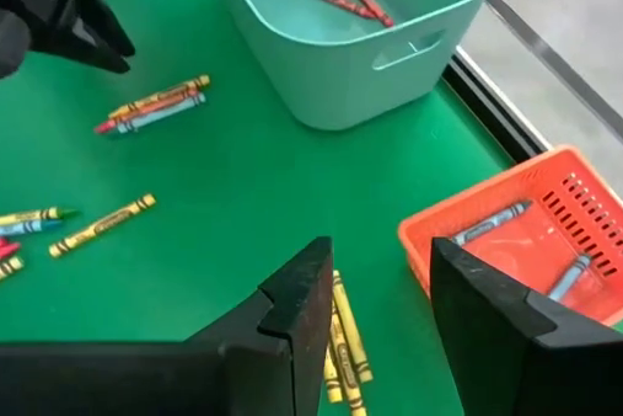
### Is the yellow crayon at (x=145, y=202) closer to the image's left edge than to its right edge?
yes

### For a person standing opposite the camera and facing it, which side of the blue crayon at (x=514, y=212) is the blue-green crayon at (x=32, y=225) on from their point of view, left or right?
right

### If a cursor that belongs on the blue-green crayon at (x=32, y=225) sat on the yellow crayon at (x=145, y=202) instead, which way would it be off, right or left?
right

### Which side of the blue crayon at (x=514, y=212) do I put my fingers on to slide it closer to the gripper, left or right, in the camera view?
right

